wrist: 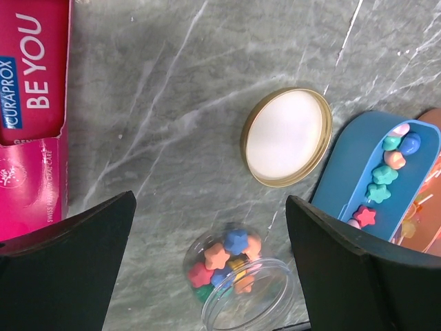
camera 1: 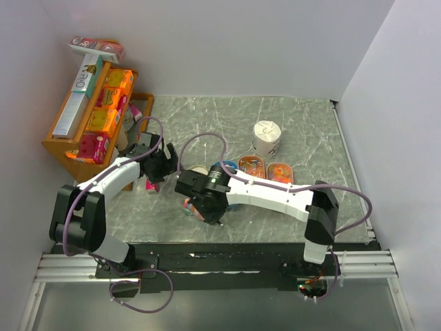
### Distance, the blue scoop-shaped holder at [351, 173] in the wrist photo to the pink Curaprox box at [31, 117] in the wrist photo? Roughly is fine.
roughly 233 millimeters

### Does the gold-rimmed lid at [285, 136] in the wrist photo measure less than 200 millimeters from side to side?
yes

